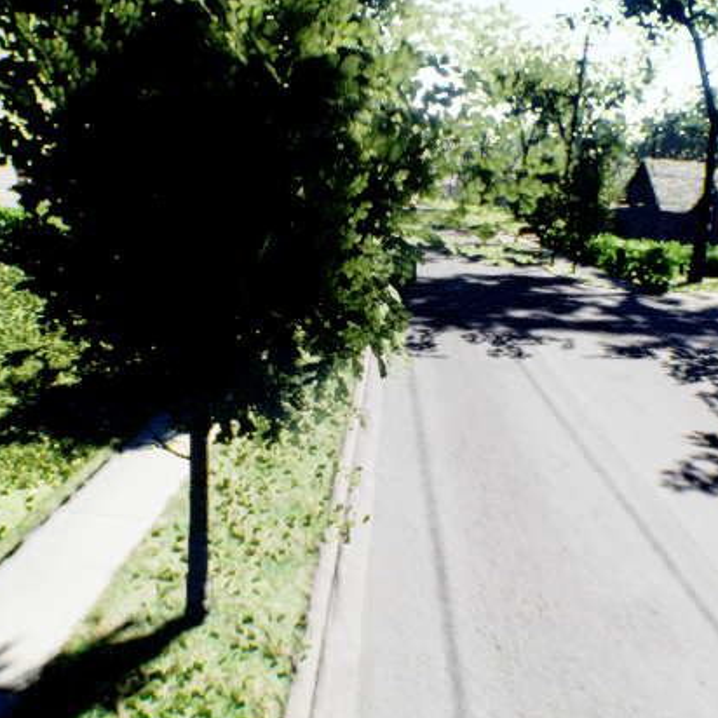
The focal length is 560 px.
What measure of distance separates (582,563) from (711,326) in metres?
16.2

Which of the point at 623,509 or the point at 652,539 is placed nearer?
the point at 652,539

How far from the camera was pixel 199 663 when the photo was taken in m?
4.74

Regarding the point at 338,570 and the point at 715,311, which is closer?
the point at 338,570

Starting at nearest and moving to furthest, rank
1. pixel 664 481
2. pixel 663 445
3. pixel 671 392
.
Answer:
pixel 664 481
pixel 663 445
pixel 671 392

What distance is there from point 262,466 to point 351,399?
285cm

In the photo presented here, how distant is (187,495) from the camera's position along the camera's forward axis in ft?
23.3

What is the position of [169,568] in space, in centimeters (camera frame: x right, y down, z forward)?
(-186, 207, 579)

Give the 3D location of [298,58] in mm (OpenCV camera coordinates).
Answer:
(-299, -1539, 2752)

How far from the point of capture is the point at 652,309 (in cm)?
2104

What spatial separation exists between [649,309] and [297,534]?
1911cm

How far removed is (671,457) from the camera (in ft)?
30.1

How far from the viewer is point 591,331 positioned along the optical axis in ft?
56.0

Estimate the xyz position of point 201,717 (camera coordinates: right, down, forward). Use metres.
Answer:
(-1.15, 2.63, 4.38)

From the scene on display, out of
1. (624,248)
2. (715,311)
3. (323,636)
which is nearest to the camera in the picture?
(323,636)

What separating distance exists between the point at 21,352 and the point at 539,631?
5083mm

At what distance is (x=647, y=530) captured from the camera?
7.17 meters

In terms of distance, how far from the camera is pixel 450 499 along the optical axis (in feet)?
24.9

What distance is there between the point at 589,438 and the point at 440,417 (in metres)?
2.61

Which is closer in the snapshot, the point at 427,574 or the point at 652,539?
the point at 427,574

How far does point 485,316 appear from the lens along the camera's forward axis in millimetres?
18195

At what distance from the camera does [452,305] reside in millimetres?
19426

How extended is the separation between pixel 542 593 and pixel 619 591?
859 mm
